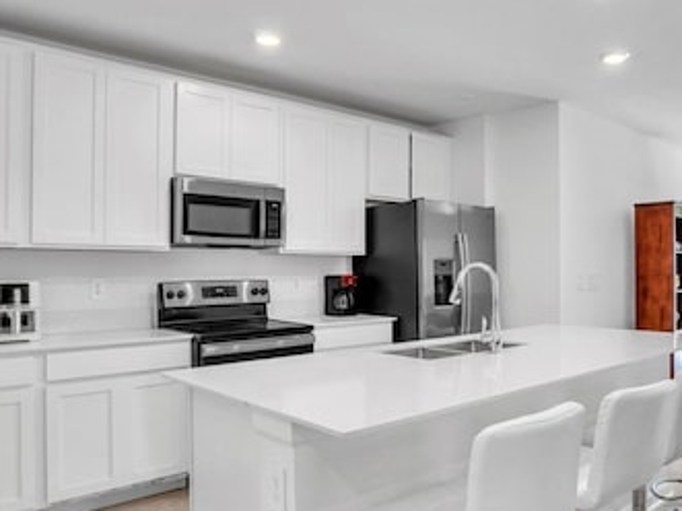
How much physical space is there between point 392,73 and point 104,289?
2312 mm

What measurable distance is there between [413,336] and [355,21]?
7.40 ft

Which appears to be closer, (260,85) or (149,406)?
(149,406)

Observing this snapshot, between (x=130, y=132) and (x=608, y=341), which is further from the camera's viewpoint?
(x=130, y=132)

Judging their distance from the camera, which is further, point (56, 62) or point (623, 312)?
point (623, 312)

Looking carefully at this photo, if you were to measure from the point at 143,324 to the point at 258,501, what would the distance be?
246cm

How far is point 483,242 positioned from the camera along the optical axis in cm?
492

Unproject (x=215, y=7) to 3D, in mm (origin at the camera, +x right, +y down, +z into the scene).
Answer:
(-605, -1246, 3221)

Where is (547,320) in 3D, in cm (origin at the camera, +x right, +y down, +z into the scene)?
(167, 52, 471)

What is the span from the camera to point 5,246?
344 centimetres

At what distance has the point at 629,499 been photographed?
10.0ft

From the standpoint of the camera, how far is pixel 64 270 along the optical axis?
12.8 feet

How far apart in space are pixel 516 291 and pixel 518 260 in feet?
0.86

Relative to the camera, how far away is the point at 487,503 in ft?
4.72

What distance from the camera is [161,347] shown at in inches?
141

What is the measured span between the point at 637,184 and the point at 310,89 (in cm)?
334

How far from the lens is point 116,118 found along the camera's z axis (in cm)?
376

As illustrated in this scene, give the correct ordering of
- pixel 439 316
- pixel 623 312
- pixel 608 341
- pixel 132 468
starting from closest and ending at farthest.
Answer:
pixel 608 341, pixel 132 468, pixel 439 316, pixel 623 312

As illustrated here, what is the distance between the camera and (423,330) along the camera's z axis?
14.7 ft

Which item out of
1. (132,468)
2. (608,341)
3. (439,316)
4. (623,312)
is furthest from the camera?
(623,312)

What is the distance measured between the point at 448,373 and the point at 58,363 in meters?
2.12

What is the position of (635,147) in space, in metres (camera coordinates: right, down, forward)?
(2.90, -1.06, 5.64)

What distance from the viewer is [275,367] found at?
2.34 m
